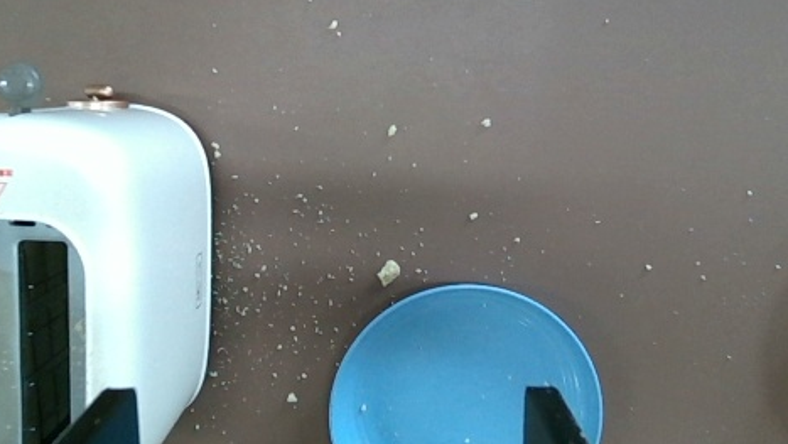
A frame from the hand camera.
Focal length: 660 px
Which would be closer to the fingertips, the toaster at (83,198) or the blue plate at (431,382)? The toaster.
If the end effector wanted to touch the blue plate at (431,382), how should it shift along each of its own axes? Right 51 mm, down 135 mm, forward 311 mm.
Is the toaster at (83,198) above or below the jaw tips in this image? Above.
